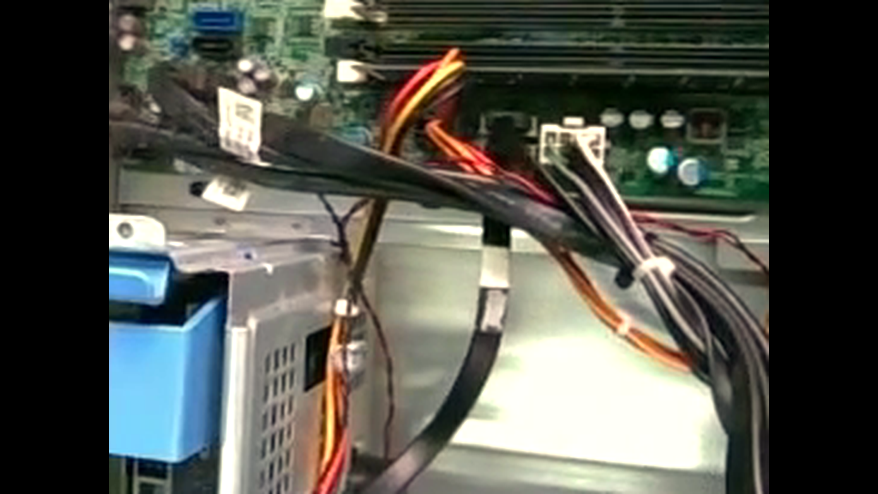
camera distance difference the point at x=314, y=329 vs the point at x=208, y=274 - 5 cm
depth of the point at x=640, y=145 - 30 cm
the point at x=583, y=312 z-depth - 33 cm
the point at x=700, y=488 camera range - 33 cm
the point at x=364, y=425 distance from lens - 32 cm
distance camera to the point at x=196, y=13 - 32 cm
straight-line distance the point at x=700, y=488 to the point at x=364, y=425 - 11 cm
